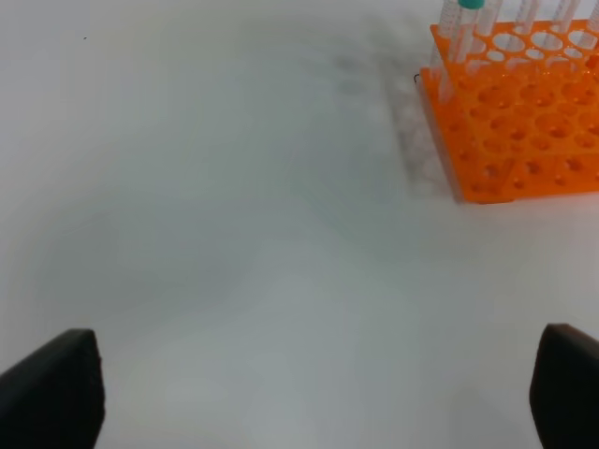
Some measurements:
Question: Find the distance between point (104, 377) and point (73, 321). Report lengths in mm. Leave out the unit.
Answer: 50

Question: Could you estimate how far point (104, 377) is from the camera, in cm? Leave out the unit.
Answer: 37.1

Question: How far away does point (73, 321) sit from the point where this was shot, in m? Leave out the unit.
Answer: 0.394

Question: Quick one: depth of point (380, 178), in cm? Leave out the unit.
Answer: 48.9

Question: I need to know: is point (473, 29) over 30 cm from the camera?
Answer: yes

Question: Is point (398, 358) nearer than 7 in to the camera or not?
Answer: no

